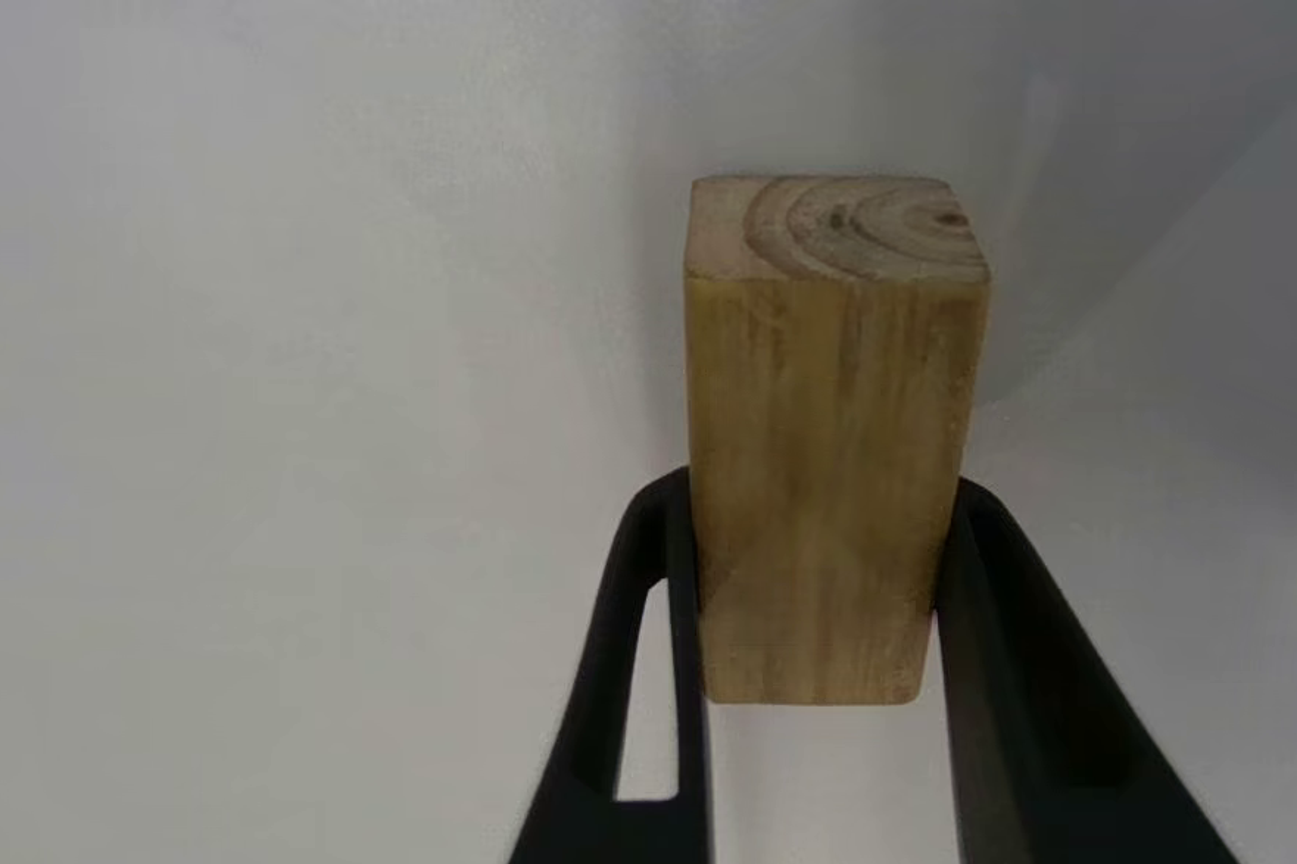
Exceeds 3.9 centimeters in width: the arched building block @ (835, 429)? Return a boolean.
False

Actual length of the arched building block @ (835, 429), please. (in cm)
6.3 centimeters

Need depth of the arched building block @ (835, 429) from the camera. (in cm)
9.4 centimeters

